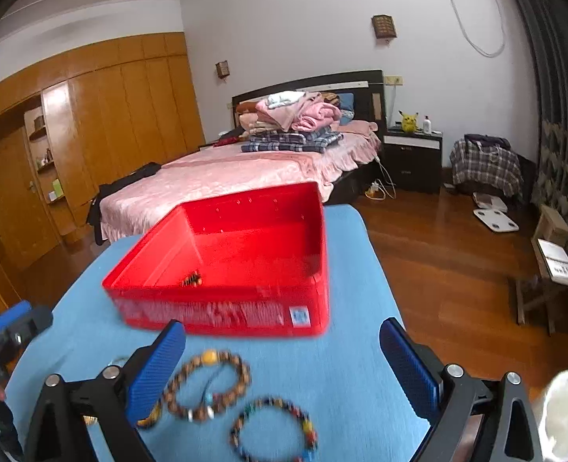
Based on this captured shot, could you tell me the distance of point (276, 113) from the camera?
4.231 feet

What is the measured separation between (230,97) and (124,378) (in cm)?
351.3

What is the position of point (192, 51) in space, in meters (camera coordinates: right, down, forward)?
(-1.422, -2.877, 2.857)

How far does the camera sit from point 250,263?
0.325 meters

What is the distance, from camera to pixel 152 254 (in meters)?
0.316

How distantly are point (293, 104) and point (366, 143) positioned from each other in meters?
0.773

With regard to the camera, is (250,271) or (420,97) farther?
(420,97)

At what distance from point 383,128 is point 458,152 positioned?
0.748m

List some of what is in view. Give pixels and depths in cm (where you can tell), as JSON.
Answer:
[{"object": "brown bead bracelet", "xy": [207, 385]}, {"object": "multicoloured bead bracelet", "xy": [274, 436]}, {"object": "blue table", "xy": [353, 282], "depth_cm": 26.0}, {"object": "red bin", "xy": [227, 267], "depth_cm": 32.5}]

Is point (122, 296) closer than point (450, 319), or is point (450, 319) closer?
point (122, 296)

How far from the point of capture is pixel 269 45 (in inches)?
87.61

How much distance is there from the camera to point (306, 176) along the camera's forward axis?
1195mm

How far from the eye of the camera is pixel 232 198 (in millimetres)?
392

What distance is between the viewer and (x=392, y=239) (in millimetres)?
1240

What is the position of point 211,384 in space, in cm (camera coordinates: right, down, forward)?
(-6.3, 13.0, 17.1)

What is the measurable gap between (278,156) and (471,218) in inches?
52.16

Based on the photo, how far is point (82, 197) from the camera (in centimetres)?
224.6

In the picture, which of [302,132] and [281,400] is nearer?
[281,400]
